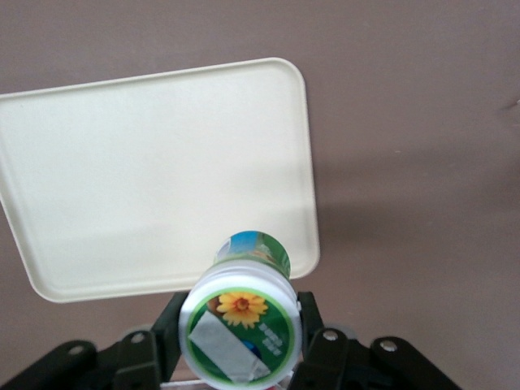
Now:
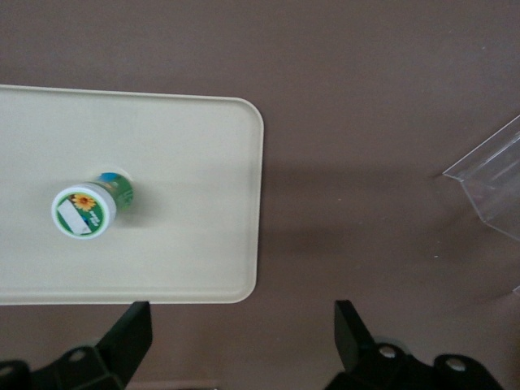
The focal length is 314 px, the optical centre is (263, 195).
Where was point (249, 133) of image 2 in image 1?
[291, 94]
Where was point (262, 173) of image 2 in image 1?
[310, 134]
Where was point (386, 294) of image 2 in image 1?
[467, 250]
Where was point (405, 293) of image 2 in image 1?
[490, 247]
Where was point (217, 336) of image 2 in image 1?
hidden
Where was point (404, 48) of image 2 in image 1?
out of view
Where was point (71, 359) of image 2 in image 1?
on the gripper
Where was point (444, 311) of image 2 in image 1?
out of view
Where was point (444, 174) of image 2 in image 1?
[518, 103]
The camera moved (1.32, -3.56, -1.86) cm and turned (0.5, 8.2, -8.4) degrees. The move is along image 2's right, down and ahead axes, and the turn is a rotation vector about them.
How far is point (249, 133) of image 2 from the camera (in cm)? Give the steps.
Same point in image 1: (291, 94)
Lens distortion: small
Corrected for the turn = (291, 94) rotated by (-0.5, -8.2, 8.4) degrees = (260, 99)
Shift in y = 99 - 133 = -34 px
Pixels from centre = 99 - 195 = -96 px
Depth = (focal length * move down - pixels from centre * move ahead) / shift = (314 * (-3.56) - (-96) * (-1.86)) / (-34) = (-1117.84 - 178.56) / (-34) = -1296.4 / (-34) = 38.1 cm
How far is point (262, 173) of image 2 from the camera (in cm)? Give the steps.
Same point in image 1: (310, 134)
Lens distortion: small
Corrected for the turn = (310, 134) rotated by (-0.5, -8.2, 8.4) degrees = (273, 142)
Shift in y = 142 - 173 = -31 px
Pixels from centre = 142 - 195 = -53 px
Depth = (focal length * move down - pixels from centre * move ahead) / shift = (314 * (-3.56) - (-53) * (-1.86)) / (-31) = (-1117.84 - 98.58) / (-31) = -1216.42 / (-31) = 39.2 cm
